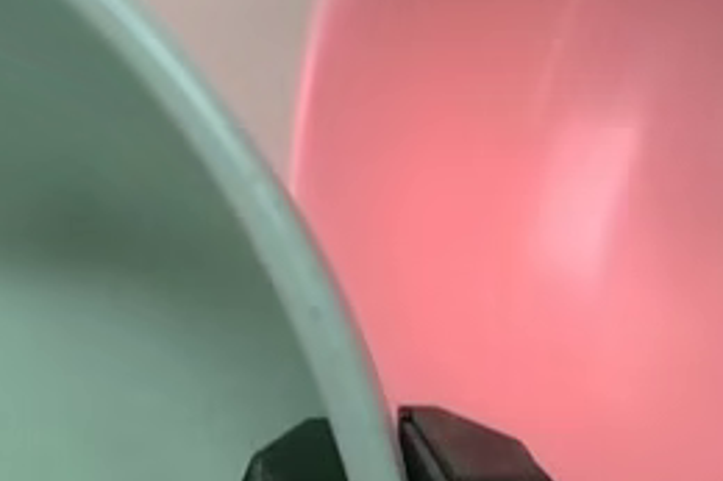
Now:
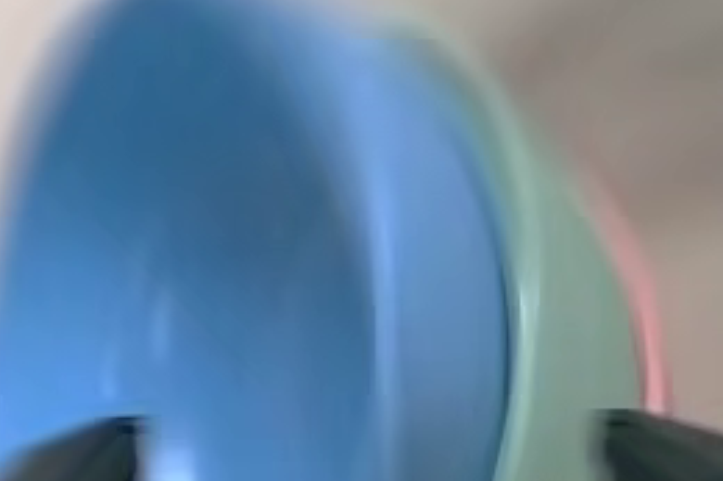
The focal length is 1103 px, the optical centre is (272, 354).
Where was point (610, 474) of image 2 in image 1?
on the gripper
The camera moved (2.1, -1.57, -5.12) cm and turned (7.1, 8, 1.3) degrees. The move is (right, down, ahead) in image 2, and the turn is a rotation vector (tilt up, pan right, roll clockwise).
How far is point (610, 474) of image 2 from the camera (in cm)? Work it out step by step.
Match in image 1: it moves with the camera, so can't triangulate
Estimated depth: about 9.9 cm
